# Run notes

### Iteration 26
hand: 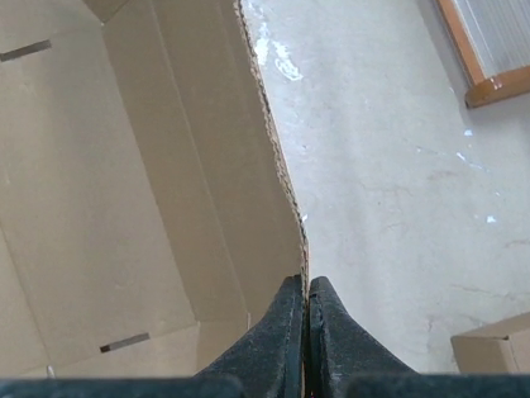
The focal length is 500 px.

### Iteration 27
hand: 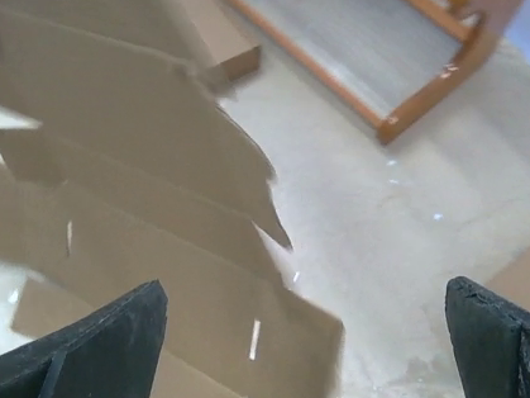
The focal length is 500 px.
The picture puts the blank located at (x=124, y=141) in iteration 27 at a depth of 26.7 centimetres.
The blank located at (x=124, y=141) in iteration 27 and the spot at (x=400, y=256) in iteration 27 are 27.9 centimetres apart.
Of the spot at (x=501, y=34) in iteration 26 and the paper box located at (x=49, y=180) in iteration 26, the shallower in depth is the paper box located at (x=49, y=180) in iteration 26.
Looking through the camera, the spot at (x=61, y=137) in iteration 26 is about 29.9 centimetres away.
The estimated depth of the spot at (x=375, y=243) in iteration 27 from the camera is 45.3 centimetres.
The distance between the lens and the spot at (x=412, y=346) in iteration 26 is 33.7 centimetres.
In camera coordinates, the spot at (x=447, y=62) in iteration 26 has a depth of 40.0 centimetres.
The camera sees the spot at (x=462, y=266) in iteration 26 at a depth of 35.9 centimetres.
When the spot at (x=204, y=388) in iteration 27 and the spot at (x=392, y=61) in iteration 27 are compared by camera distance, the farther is the spot at (x=392, y=61) in iteration 27.
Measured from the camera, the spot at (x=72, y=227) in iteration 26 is 29.5 centimetres away.
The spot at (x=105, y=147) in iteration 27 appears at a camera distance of 28.7 centimetres.
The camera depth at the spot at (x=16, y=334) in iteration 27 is 41.2 centimetres.
